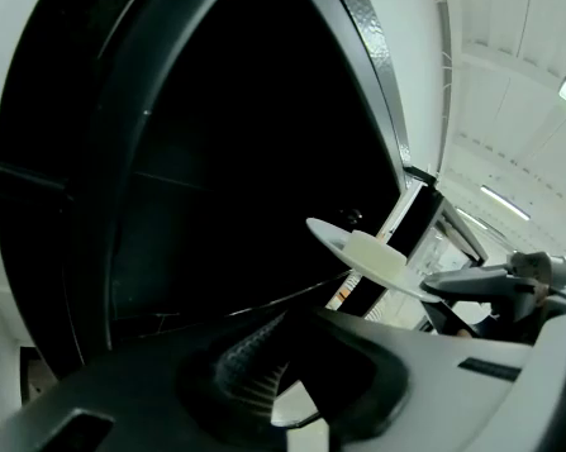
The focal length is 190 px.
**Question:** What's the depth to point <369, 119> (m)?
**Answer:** 0.099 m

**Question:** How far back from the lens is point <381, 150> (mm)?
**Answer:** 133 mm

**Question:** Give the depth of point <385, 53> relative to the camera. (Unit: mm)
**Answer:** 67 mm

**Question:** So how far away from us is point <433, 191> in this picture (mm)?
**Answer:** 238 mm

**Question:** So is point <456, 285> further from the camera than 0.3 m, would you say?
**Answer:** No

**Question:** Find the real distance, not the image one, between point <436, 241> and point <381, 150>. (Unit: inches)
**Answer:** 11.9 in

